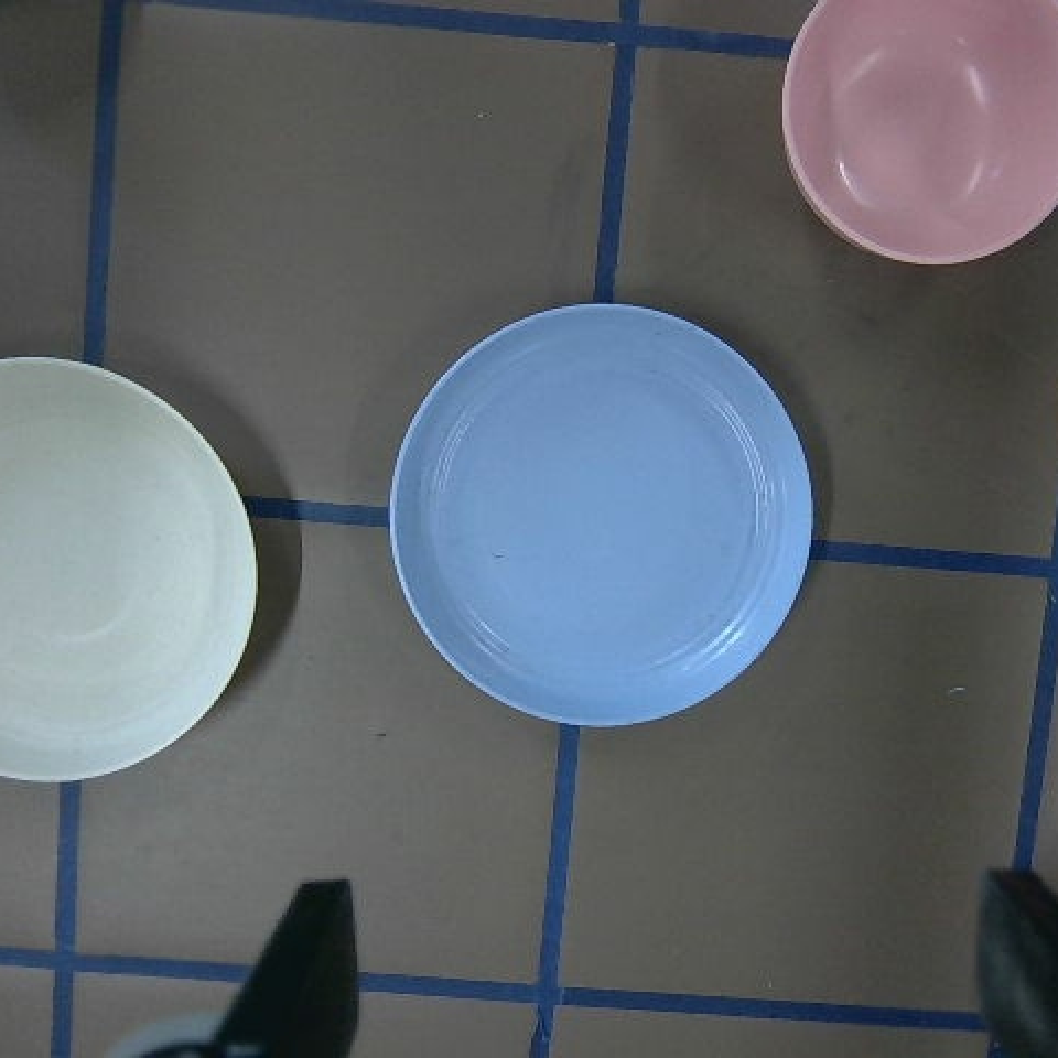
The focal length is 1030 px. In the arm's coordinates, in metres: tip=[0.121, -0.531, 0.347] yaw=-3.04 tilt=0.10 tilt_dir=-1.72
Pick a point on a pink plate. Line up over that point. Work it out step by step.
Pink plate: pixel (940, 115)
Where the gripper would land: (594, 632)
Offset right in the image: about 0.169 m
Offset up in the image: about 0.246 m
Image right, in the arm's axes = (cos(yaw), sin(yaw)) = (cos(-3.04), sin(-3.04)) = (-0.995, -0.101)
Image up, in the arm's axes = (-sin(yaw), cos(yaw)) = (0.101, -0.995)
Move = offset right * image right + offset up * image up = 0.169 * (-0.995, -0.101) + 0.246 * (0.101, -0.995) = (-0.143, -0.262) m
Goal = tip + move = (0.121, -0.531) + (-0.143, -0.262) = (-0.022, -0.793) m
Distance to move = sqrt((-0.143)^2 + (-0.262)^2) = 0.298 m
Lined up before moving (within 0.02 m)? 0.298 >= 0.02, so no
